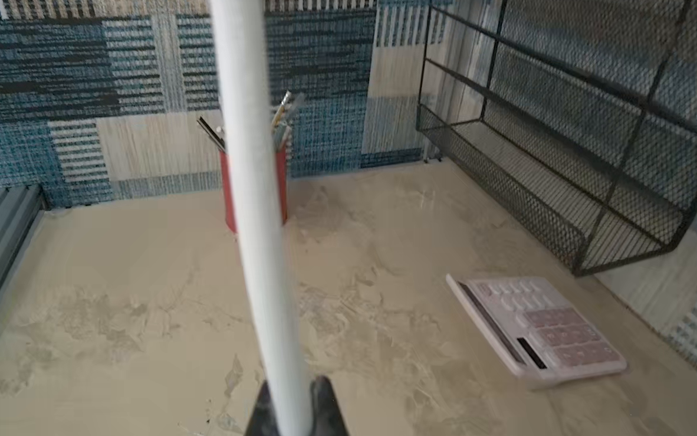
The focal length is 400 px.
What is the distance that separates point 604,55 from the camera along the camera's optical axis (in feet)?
1.68

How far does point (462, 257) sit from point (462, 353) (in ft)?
0.48

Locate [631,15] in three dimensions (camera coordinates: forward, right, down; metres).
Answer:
(0.476, 0.310, -0.213)

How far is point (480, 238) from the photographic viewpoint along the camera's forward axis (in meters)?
0.60

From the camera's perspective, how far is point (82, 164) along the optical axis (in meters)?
0.61

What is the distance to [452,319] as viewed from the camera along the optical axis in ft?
1.56

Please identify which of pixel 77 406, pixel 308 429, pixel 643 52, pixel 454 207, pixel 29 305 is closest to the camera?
pixel 308 429

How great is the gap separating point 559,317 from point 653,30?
301 millimetres

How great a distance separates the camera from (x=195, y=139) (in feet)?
2.14

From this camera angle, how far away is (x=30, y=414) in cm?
33.7

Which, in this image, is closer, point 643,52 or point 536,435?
point 536,435

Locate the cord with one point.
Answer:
(247, 137)

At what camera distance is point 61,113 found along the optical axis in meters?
0.56

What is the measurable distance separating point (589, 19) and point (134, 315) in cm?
63.3

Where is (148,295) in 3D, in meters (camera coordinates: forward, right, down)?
(0.452, -0.239, 0.086)

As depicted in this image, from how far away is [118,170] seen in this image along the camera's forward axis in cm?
63.4

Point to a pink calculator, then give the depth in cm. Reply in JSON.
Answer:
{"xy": [535, 323], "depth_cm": 45.5}

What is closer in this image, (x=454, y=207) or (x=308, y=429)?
(x=308, y=429)

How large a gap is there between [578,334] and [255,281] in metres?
0.47
